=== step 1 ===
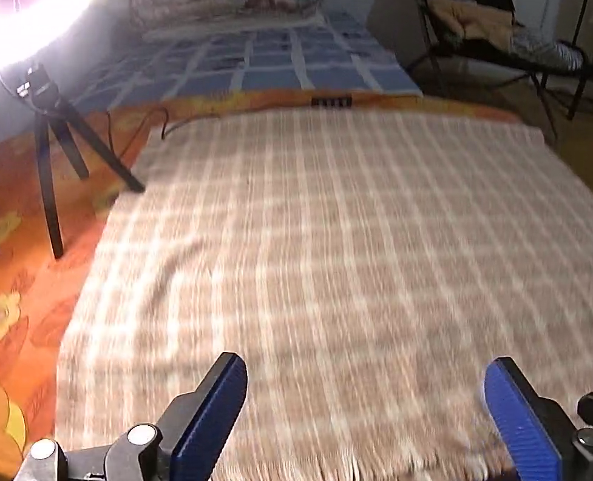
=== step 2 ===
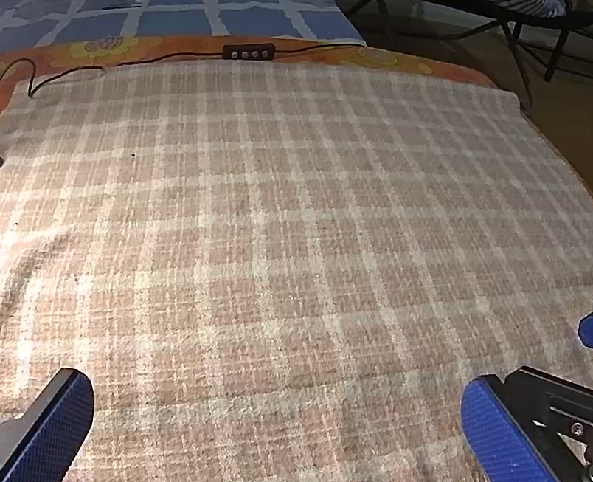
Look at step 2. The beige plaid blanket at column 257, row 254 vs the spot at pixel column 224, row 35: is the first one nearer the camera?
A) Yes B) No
A
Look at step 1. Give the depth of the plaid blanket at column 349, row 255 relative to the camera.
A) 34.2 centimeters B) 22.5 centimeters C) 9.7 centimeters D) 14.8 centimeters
A
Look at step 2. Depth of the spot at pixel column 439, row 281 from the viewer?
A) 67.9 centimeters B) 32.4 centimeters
B
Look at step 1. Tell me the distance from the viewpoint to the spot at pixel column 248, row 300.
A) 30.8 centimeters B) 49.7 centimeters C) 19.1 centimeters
A
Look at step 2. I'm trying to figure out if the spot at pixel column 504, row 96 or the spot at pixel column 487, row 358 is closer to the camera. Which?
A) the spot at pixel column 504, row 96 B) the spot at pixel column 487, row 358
B
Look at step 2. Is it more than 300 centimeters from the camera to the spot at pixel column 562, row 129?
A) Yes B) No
B
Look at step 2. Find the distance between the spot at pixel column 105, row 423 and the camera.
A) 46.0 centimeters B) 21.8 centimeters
B
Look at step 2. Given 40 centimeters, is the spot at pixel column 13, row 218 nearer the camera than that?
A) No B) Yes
B
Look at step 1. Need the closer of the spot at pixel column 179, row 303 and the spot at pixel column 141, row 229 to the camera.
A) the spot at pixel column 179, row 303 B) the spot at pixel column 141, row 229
A
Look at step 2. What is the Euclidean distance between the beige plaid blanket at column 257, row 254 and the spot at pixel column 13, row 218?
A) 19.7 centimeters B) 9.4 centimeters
A
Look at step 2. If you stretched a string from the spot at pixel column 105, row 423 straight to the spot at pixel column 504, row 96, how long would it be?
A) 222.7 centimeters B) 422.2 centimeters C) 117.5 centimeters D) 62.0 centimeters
D
